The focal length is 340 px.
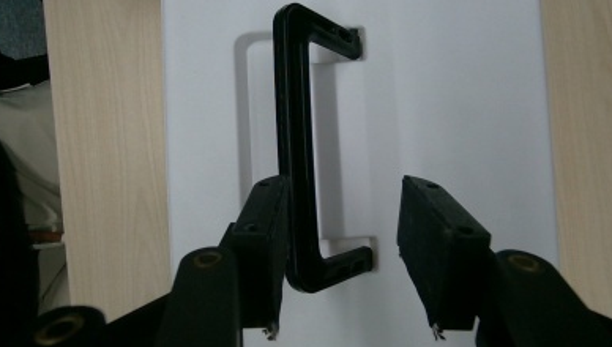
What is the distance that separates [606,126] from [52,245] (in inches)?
22.27

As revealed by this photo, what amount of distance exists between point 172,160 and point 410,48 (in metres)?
0.12

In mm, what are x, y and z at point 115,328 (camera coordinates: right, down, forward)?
(-34, 28, 61)

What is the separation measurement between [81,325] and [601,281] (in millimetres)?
384

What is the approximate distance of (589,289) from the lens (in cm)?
29.2

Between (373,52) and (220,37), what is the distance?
2.82 inches

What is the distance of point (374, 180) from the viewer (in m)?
0.16

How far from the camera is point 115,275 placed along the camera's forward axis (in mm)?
298

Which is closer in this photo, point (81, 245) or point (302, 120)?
point (302, 120)

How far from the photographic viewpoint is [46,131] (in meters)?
0.37

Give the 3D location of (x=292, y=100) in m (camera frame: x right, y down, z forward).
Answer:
(-0.005, -0.026, 0.124)

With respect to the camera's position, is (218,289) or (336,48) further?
(336,48)

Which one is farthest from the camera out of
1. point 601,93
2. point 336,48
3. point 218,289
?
point 601,93

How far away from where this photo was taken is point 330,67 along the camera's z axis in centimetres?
15.9

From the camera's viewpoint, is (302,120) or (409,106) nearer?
(302,120)

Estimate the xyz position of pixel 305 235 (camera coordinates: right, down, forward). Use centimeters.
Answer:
(0.0, 2.1, 11.7)

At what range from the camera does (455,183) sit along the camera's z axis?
0.15m

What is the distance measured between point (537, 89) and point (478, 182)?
0.162 ft

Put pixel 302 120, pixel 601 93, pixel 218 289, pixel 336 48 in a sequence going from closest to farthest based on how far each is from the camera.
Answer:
pixel 218 289
pixel 302 120
pixel 336 48
pixel 601 93

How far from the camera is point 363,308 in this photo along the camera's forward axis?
151 millimetres

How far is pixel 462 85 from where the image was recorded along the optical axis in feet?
0.51

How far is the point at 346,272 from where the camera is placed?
0.14m

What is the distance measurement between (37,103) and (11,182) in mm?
89
